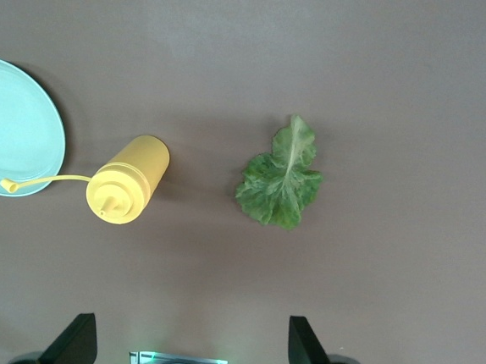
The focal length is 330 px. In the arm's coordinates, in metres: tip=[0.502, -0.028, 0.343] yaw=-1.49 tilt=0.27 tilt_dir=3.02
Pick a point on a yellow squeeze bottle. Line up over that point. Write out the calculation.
Yellow squeeze bottle: pixel (119, 190)
Spot straight below the gripper: (220, 157)
Offset right in the image ≈ -0.095 m
Offset up in the image ≈ 0.008 m, after correcting for the viewing angle (in raw pixels, the point is below the landing spot)
Image right, in the arm's axes = (cos(yaw), sin(yaw)) = (cos(-1.49), sin(-1.49)) = (0.081, -0.997)
Image up, in the arm's axes = (-sin(yaw), cos(yaw)) = (0.997, 0.081)
Move = offset right × image right + offset up × image up = -0.095 × (0.081, -0.997) + 0.008 × (0.997, 0.081) = (0.000, 0.095) m
Goal = tip + move = (0.502, -0.028) + (0.000, 0.095) = (0.502, 0.067) m
Distance to move = √(0.000² + 0.095²) = 0.095 m
Already lined up (within 0.02 m)? 0.095 ≥ 0.02, so no
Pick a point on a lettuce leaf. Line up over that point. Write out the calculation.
Lettuce leaf: pixel (279, 185)
Spot straight below the gripper: (220, 157)
Offset right in the image ≈ 0.087 m
Offset up in the image ≈ -0.038 m
Image right, in the arm's axes = (cos(yaw), sin(yaw)) = (cos(-1.49), sin(-1.49)) = (0.081, -0.997)
Image up, in the arm's axes = (-sin(yaw), cos(yaw)) = (0.997, 0.081)
Move = offset right × image right + offset up × image up = 0.087 × (0.081, -0.997) + (-0.038) × (0.997, 0.081) = (-0.031, -0.090) m
Goal = tip + move = (0.502, -0.028) + (-0.031, -0.090) = (0.471, -0.118) m
Distance to move = √((-0.031)² + (-0.090)²) = 0.095 m
Already lined up (within 0.02 m)? 0.095 ≥ 0.02, so no
